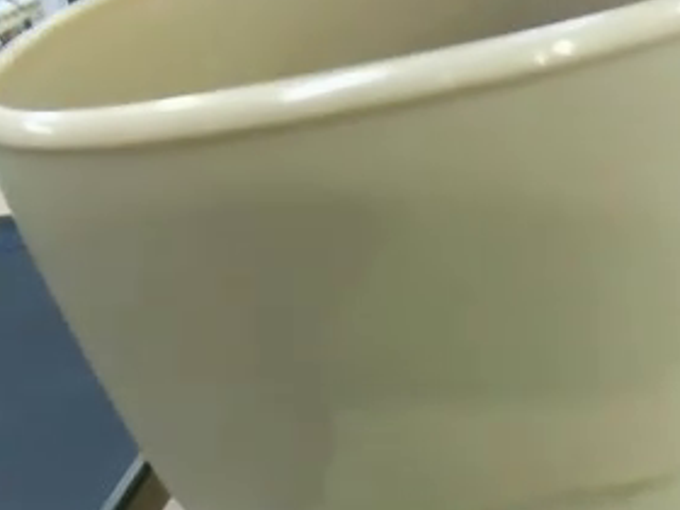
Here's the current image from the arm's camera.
Q1. What's the distance from my viewpoint to the brown cup @ <440, 358>?
A1. 7.3 cm

Q2. What's the distance from my viewpoint to the point at <477, 297>?
A2. 7.0 cm

Q3. What's the distance from my viewpoint to the point at <399, 287>?
A3. 6.9 cm

Q4. What's the distance from my viewpoint to the point at <52, 343>?
A4. 36.2 cm

Q5. What's the distance from my viewpoint to the point at <669, 435>?
A5. 8.6 cm

Q6. What's the distance from my viewpoint to the point at <411, 506>?
A6. 8.3 cm

Q7. From this vantage point, how far off is the point at <151, 188>?
A7. 6.7 cm

